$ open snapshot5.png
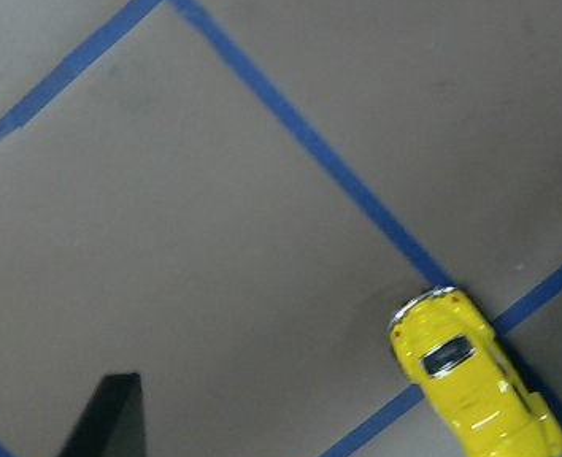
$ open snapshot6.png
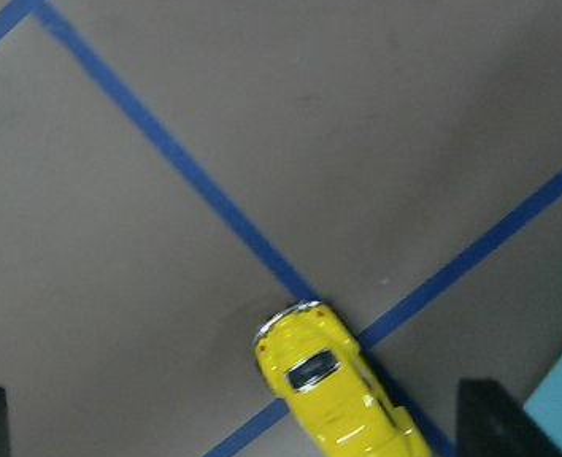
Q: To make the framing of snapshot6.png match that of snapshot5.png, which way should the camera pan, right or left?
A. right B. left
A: B. left
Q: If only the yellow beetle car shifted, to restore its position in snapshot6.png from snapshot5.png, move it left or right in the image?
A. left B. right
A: A. left
